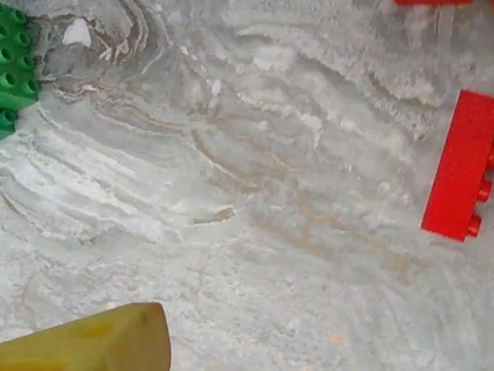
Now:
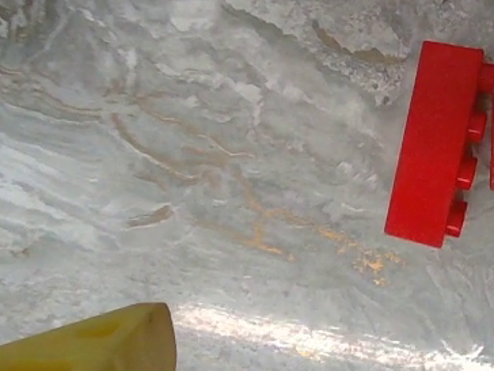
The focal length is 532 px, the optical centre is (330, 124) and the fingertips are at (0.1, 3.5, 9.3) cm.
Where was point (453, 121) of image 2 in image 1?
[479, 149]
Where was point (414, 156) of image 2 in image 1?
[448, 171]
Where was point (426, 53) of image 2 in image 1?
[462, 98]
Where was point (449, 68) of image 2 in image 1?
[478, 111]
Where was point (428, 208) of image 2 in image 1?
[456, 211]
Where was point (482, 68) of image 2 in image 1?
out of view
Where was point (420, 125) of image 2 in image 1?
[454, 148]
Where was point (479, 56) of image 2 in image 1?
out of view
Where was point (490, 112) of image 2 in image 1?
out of view
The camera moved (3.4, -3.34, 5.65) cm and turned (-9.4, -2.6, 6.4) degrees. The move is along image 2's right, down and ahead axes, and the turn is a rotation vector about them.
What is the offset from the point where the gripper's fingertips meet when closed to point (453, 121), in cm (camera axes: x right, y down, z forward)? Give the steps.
In image 1: (479, 149)
Lens distortion: small
Without the rotation = (479, 149) rotated by (9.4, 2.6, -6.4) degrees = (504, 43)
Shift in y = 43 - 121 = -78 px
Pixels from centre = 43 - 124 = -81 px
Depth = (focal length * move down - pixels from centre * move ahead) / shift = (532 * (-3.34) - (-81) * 5.65) / (-78) = (-1776.88 - (-457.65)) / (-78) = -1319.23 / (-78) = 16.9 cm
Right of the camera = (x - centre x) * depth / focal length = (453 - 330) * 16.9 / 532 = 3.9 cm
Down from the camera = (y - centre y) * depth / focal length = (121 - 124) * 16.9 / 532 = -0.1 cm
From the fingertips = (right, down, depth) - fingertips = (3.9, -0.1, 16.9) - (0.1, 3.5, 9.3) = (3.8, -3.6, 7.6) cm
Between the fingers? no
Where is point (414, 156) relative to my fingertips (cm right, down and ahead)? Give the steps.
In image 1: (448, 171)
Lens distortion: small
Without the rotation = (448, 171) rotated by (9.4, 2.6, -6.4) degrees = (473, 69)
Shift in y = 69 - 156 = -87 px
Pixels from centre = 69 - 124 = -55 px
Depth = (focal length * move down - pixels from centre * move ahead) / shift = (532 * (-3.34) - (-55) * 5.65) / (-87) = (-1776.88 - (-310.75)) / (-87) = -1466.13 / (-87) = 16.9 cm
Right of the camera = (x - centre x) * depth / focal length = (414 - 330) * 16.9 / 532 = 2.7 cm
Down from the camera = (y - centre y) * depth / focal length = (156 - 124) * 16.9 / 532 = 1.0 cm
From the fingertips = (right, down, depth) - fingertips = (2.7, 1.0, 16.9) - (0.1, 3.5, 9.3) = (2.6, -2.5, 7.6) cm
Between the fingers? no
